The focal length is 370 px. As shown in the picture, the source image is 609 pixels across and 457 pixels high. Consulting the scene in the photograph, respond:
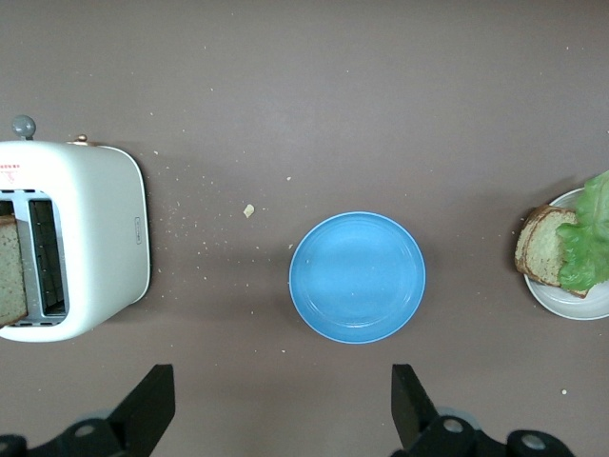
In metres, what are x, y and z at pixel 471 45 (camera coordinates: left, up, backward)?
(-0.228, 0.261, -0.510)

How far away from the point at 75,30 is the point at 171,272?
36.5 cm

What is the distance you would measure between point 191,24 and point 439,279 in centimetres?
51.3

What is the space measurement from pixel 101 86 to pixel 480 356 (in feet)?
2.29

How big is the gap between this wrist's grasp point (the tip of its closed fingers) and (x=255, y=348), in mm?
439

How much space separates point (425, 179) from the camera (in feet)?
1.77

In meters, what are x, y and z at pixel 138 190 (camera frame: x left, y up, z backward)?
(0.238, 0.058, -0.516)

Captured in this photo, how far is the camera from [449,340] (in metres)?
0.58

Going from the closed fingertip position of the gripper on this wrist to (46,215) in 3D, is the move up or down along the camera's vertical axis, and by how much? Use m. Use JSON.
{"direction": "up", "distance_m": 0.081}

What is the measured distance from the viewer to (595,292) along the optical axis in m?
0.55

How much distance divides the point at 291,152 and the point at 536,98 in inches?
14.05

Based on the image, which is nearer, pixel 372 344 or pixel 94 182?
pixel 94 182

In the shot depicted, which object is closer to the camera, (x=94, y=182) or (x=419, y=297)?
(x=94, y=182)

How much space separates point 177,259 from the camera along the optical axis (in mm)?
558

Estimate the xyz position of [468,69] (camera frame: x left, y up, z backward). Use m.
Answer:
(-0.226, 0.230, -0.514)

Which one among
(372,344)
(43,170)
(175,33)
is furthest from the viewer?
(372,344)

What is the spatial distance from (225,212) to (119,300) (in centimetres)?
18.4

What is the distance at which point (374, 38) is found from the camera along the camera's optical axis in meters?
0.51

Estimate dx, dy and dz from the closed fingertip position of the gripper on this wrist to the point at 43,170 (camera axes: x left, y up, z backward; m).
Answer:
(0.264, 0.126, -0.214)

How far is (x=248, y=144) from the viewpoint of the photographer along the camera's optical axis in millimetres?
532

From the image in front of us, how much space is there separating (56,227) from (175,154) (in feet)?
0.64

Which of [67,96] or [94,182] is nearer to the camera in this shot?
[94,182]

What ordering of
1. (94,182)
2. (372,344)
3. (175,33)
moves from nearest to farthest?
(94,182) < (175,33) < (372,344)

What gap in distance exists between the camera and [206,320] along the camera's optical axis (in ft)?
1.88

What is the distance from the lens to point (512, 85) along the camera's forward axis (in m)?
0.52

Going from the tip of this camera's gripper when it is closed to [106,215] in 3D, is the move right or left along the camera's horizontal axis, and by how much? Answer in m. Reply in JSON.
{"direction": "left", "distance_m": 0.226}

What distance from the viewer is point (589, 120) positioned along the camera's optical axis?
52.5 cm
